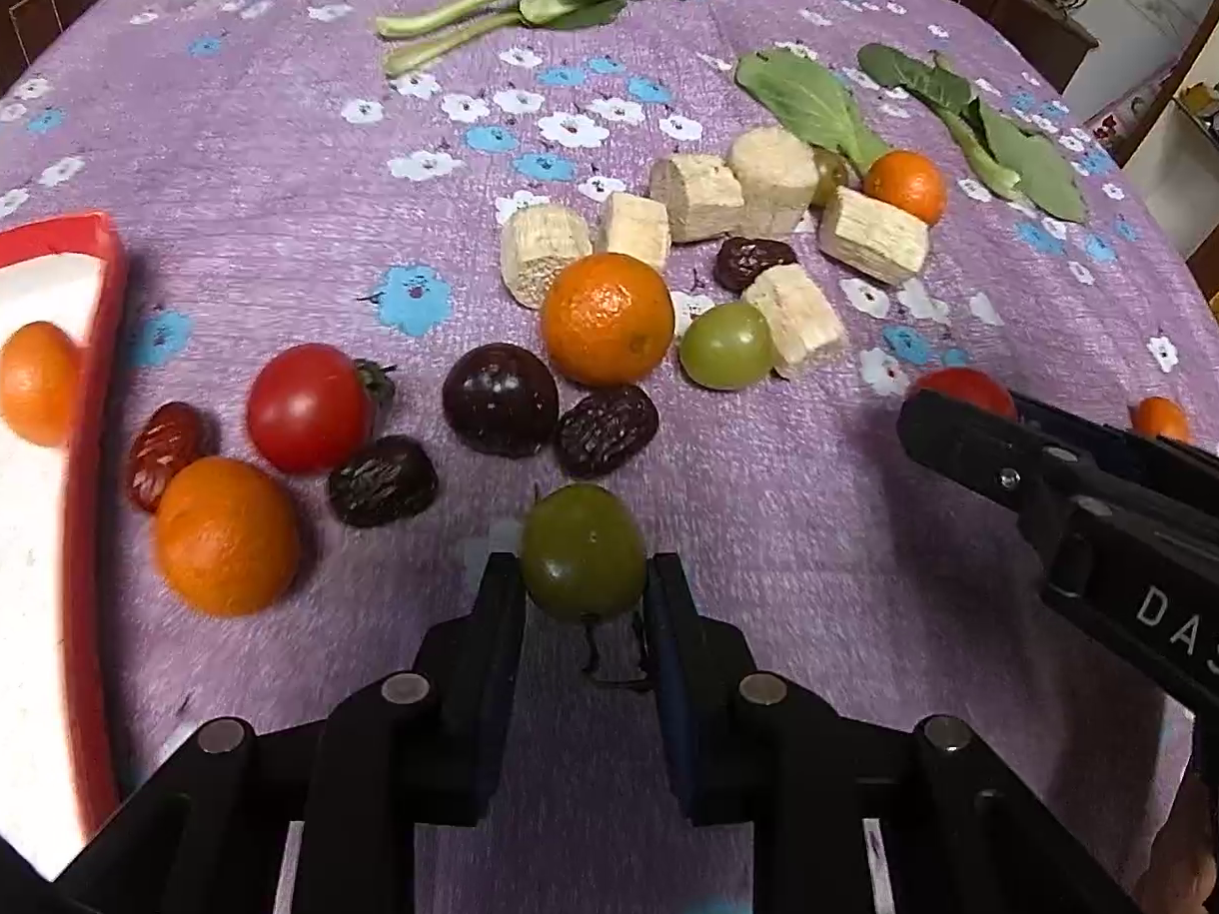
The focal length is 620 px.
Between the green grape at (x=725, y=349) and the red tomato at (x=310, y=412), which would max() with key set to pixel x return, the green grape at (x=725, y=349) or the red tomato at (x=310, y=412)?
the green grape
Which of the two gets the larger horizontal pixel coordinate, the green grape at (x=725, y=349) or the red tomato at (x=310, y=412)?
the green grape
Compared with panning right, does panning the camera left carry less or more chance of the small orange at (x=903, y=177) blocking the middle of the view?
less
